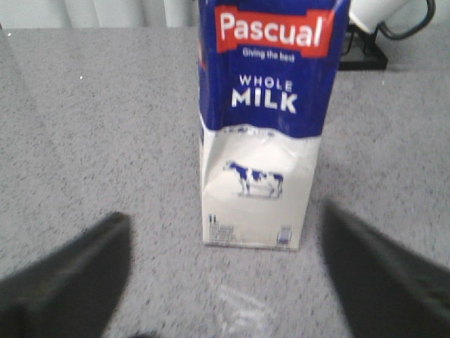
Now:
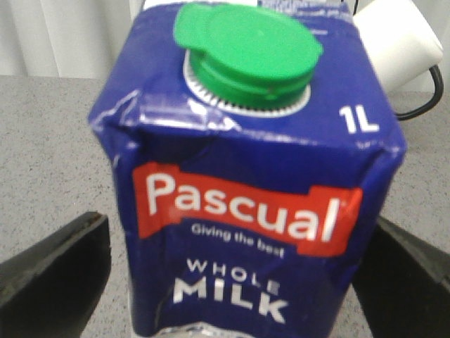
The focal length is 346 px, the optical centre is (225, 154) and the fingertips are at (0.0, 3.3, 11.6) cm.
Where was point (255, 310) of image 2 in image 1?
[278, 108]
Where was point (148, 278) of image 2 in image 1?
[218, 87]
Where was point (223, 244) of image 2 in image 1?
[261, 61]
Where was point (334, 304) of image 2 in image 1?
[325, 97]
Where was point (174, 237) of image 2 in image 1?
[233, 59]
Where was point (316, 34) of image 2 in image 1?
out of view
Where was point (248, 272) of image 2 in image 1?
[274, 80]
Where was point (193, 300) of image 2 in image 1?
[242, 106]
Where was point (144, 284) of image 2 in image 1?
[215, 91]
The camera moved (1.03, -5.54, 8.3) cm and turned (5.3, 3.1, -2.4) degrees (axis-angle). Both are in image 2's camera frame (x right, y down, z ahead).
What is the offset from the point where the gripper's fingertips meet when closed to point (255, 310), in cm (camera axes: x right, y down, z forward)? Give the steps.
Match in image 1: (278, 108)
Lens distortion: small
Without the rotation = (278, 108) rotated by (-5.3, -3.1, 2.4) degrees = (260, 142)
Shift in y = 142 - 310 = -168 px
Pixels from centre = 142 - 154 = -12 px
Depth = (focal length · move down - pixels from centre · move ahead) / shift = (346 · (-5.54) - (-12) · 8.3) / (-168) = (-1916.84 - (-99.6)) / (-168) = -1817.24 / (-168) = 10.8 cm
Right of the camera = (x - centre x) · depth / focal length = (255 - 225) · 10.8 / 346 = 0.9 cm
Down from the camera = (y - centre y) · depth / focal length = (310 - 154) · 10.8 / 346 = 4.9 cm
Offset = (right, down, depth) - fingertips = (0.9, 4.9, 10.8) - (0.0, 3.3, 11.6) = (0.9, 1.6, -0.8) cm
Between the fingers? maybe
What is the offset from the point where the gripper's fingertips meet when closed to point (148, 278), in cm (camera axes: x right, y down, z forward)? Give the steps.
Match in image 1: (218, 87)
Lens distortion: small
Without the rotation = (218, 87) rotated by (-5.3, -3.1, 2.4) degrees = (202, 119)
Shift in y = 119 - 278 = -159 px
Pixels from centre = 119 - 154 = -35 px
Depth = (focal length · move down - pixels from centre · move ahead) / shift = (346 · (-5.54) - (-35) · 8.3) / (-159) = (-1916.84 - (-290.5)) / (-159) = -1626.34 / (-159) = 10.2 cm
Right of the camera = (x - centre x) · depth / focal length = (148 - 225) · 10.2 / 346 = -2.3 cm
Down from the camera = (y - centre y) · depth / focal length = (278 - 154) · 10.2 / 346 = 3.7 cm
Offset = (right, down, depth) - fingertips = (-2.3, 3.7, 10.2) - (0.0, 3.3, 11.6) = (-2.3, 0.4, -1.4) cm
Between the fingers? maybe
